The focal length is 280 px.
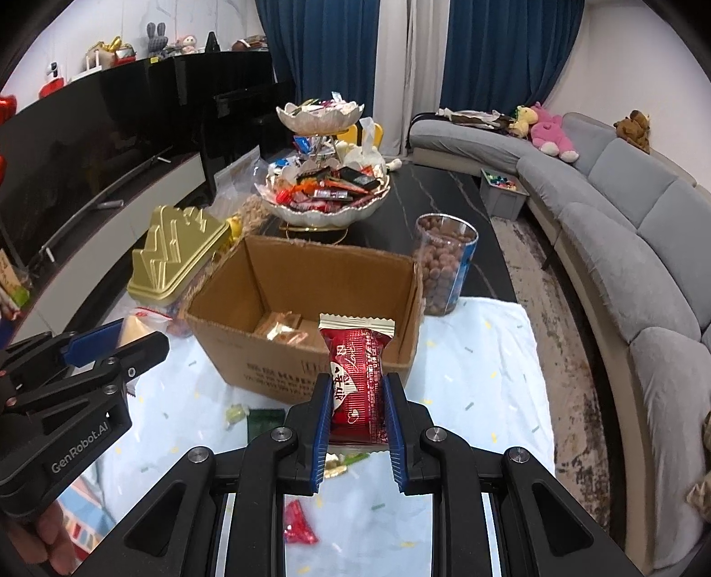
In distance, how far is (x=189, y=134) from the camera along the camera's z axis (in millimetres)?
1348

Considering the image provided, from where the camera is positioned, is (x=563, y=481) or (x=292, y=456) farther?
(x=563, y=481)

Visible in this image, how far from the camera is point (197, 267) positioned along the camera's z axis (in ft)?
1.293

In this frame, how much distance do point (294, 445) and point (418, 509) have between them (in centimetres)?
27.5

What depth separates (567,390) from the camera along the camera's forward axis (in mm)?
719

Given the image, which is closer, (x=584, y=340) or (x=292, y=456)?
(x=292, y=456)

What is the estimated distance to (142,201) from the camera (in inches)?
41.19

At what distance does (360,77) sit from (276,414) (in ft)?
8.275

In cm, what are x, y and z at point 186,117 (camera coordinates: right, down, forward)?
(-105.4, -108.8, 126.8)

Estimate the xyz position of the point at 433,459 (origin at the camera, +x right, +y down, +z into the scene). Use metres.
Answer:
(0.022, 0.047, 0.064)

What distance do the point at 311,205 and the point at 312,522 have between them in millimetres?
511

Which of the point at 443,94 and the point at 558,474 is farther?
the point at 443,94

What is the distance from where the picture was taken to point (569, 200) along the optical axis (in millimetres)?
947

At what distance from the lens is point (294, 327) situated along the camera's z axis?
1.341 feet

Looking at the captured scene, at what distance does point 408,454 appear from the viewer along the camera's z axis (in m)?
0.065

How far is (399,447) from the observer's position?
7.0 cm

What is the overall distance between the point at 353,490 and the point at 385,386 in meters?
0.243

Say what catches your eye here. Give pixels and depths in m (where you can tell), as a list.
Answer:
- red wrapped snack (358, 374): 0.107 m
- grey sofa (625, 229)
- cardboard box (272, 370): 0.265 m
